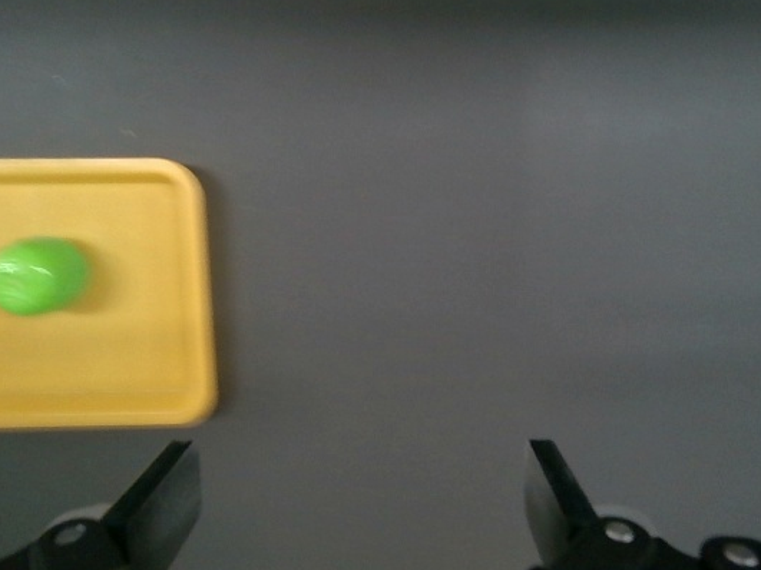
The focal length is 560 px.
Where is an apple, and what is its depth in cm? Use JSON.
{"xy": [36, 277], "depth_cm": 48.5}
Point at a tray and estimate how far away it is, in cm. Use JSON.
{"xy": [142, 364], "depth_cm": 57.1}
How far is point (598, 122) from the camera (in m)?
0.555
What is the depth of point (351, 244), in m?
0.562
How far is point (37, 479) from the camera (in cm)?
58.7
